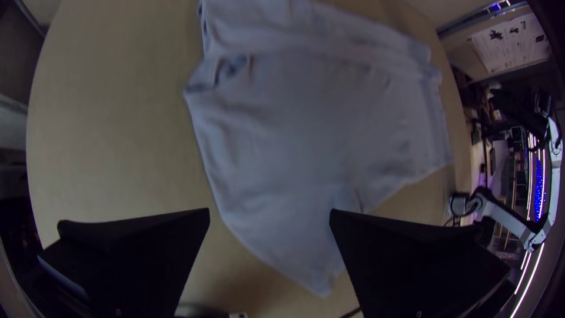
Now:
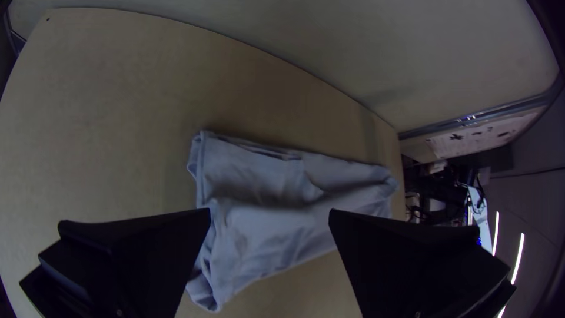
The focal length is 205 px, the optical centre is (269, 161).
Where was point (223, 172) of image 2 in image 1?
[230, 6]
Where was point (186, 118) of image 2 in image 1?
out of view
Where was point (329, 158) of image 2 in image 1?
[349, 15]
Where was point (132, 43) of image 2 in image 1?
out of view
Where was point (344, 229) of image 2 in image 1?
on the gripper
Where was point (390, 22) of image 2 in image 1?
out of view
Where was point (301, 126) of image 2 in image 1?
out of view
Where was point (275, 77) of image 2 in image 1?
out of view
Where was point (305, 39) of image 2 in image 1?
out of view
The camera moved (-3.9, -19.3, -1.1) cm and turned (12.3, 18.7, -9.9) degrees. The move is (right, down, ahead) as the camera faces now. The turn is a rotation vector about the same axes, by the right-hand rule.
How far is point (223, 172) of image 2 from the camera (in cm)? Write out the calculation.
In image 1: (230, 6)
Lens distortion: too large to triangulate
Estimated depth ≈ 24.8 cm
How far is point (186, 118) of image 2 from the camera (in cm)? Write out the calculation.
In image 1: out of view, so can't triangulate
Estimated depth ≈ 25.5 cm
